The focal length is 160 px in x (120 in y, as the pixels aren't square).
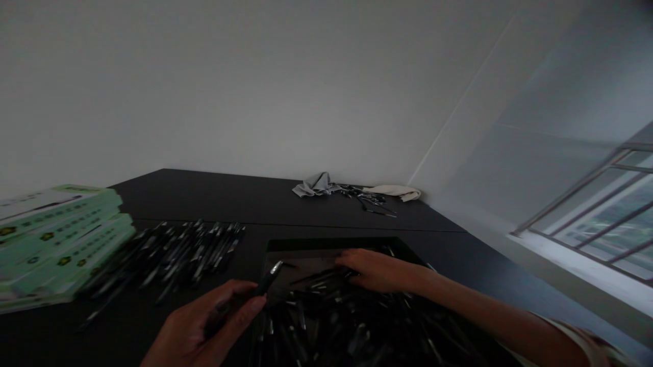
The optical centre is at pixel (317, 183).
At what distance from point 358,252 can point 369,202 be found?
439 mm

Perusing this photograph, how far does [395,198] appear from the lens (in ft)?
2.574

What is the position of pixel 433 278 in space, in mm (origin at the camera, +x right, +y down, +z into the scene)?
(153, 166, 208)

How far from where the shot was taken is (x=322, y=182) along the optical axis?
73.0 cm

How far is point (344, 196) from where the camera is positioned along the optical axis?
703mm

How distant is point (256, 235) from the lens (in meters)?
0.411

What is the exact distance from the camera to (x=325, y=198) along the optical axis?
2.190 ft

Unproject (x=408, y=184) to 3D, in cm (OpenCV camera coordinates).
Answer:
(53.0, 1.8, 92.3)

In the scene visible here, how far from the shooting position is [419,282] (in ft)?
0.674

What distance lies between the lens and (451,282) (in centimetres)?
20.4

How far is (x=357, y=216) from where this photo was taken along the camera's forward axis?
0.577 meters

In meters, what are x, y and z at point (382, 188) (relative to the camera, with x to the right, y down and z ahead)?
(0.348, 0.040, 0.855)

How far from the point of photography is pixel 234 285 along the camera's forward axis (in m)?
0.160
